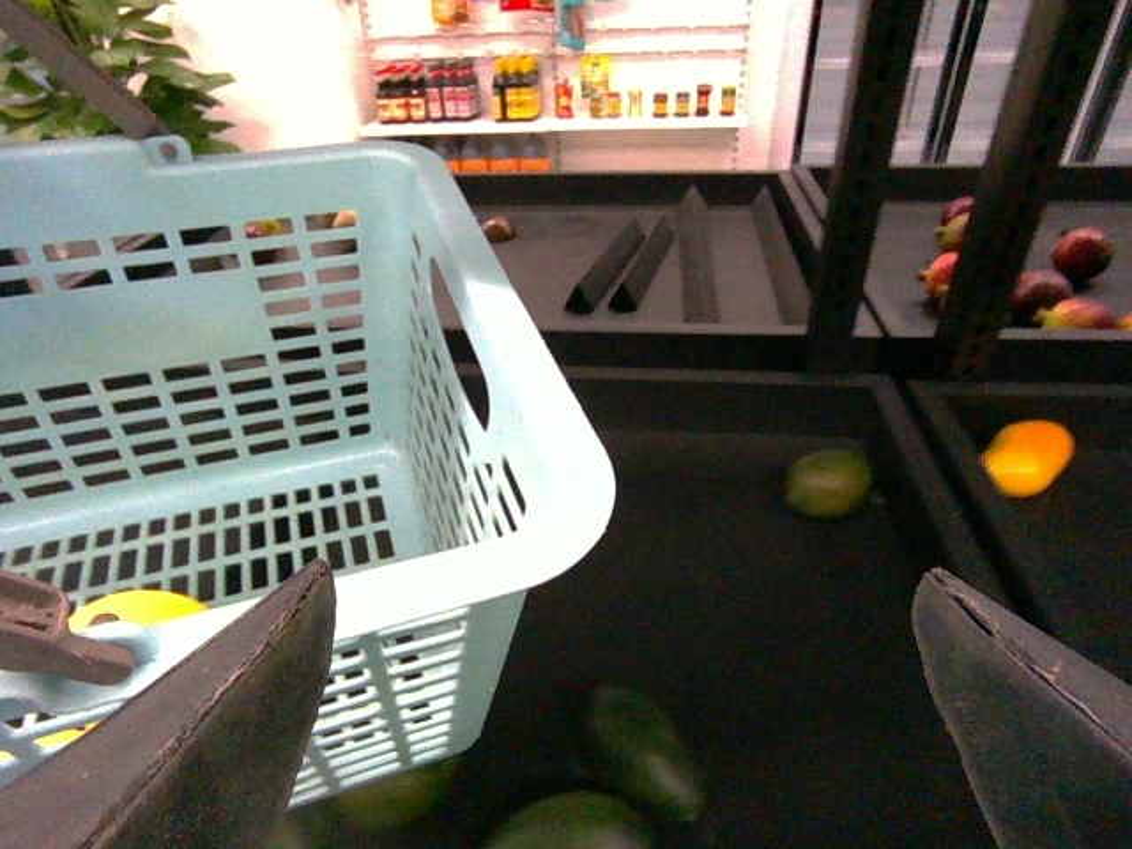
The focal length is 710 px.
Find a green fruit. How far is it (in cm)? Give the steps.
Pixel: (828, 483)
Opposite edges: (786, 482), (872, 482)
Size in pixels = 872 - 786 = 86 px
Real size ≈ 8.5 cm
Distance from the camera = focal length * real size / size in pixels = 710 * 8.5 / 86 = 70.2 cm
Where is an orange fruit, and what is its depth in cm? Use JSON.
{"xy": [1026, 453], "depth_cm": 72.9}
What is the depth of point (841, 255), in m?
0.764
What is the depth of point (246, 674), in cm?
7.6
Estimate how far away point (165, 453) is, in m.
0.416
